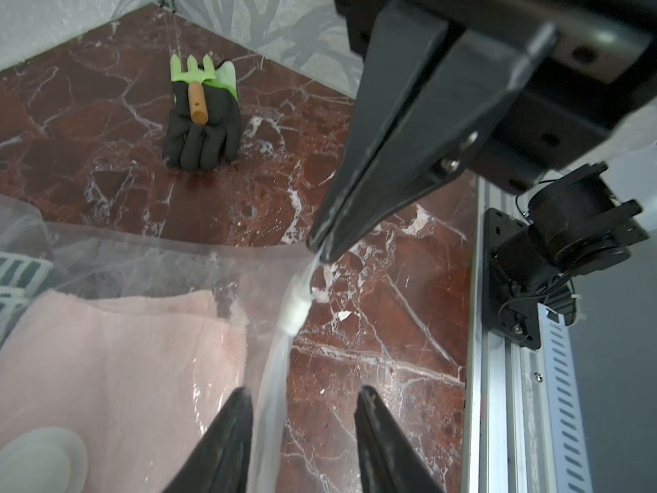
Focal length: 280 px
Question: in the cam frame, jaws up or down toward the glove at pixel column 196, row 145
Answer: up

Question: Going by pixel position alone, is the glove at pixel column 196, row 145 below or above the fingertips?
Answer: above

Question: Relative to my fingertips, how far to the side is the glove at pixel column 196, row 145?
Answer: left 14.4 cm

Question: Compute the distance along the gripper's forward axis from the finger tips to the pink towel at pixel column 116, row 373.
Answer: 8.4 cm

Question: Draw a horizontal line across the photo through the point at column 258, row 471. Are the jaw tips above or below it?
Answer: above

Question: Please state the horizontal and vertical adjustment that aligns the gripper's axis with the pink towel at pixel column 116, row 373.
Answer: left 14.2 cm and down 9.0 cm

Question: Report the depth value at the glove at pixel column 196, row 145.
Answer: 37.2 cm

